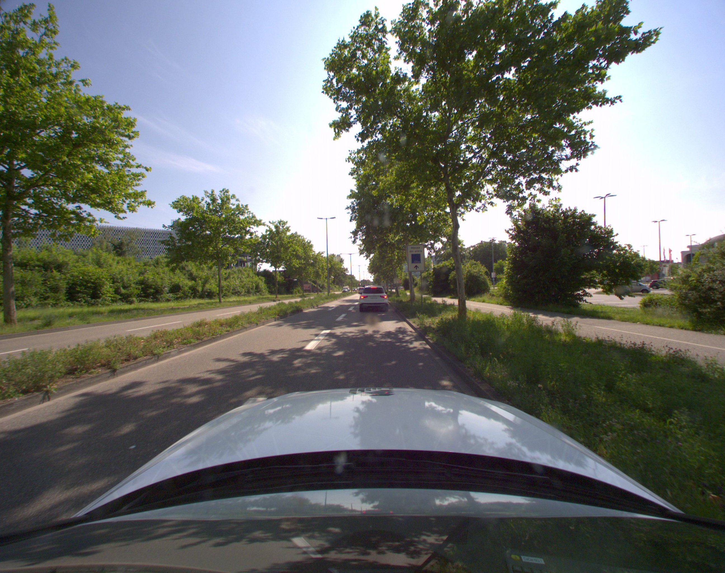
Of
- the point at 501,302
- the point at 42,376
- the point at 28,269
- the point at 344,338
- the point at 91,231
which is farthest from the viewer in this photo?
the point at 28,269

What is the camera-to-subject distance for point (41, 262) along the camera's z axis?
2426 centimetres

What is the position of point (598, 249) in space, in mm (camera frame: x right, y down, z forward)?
(12605, -1891, 14833)

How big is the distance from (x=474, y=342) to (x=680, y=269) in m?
9.52

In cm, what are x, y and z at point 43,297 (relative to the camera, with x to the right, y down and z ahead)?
(-2572, 100, 2150)

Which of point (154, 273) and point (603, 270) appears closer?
point (603, 270)

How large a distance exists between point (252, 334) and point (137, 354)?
12.3 ft

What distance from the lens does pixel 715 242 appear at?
8338mm

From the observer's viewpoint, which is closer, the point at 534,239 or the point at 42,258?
the point at 534,239

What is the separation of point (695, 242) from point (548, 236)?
7602mm

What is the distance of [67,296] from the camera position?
924 inches

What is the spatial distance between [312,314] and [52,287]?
79.1 feet

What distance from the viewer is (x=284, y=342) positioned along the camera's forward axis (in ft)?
25.1

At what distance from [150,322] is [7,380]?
38.2 ft

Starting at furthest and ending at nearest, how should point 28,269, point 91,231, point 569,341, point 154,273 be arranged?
point 154,273
point 28,269
point 91,231
point 569,341

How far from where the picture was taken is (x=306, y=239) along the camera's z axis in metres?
54.2

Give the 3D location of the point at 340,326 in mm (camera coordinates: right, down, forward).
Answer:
(-1051, 1615, 10561)

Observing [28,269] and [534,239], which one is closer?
[534,239]

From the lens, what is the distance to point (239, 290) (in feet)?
166

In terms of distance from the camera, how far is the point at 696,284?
8.43 m

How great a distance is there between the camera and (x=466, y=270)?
29429 mm

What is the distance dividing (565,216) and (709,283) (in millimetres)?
9029

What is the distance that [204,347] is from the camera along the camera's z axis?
717cm
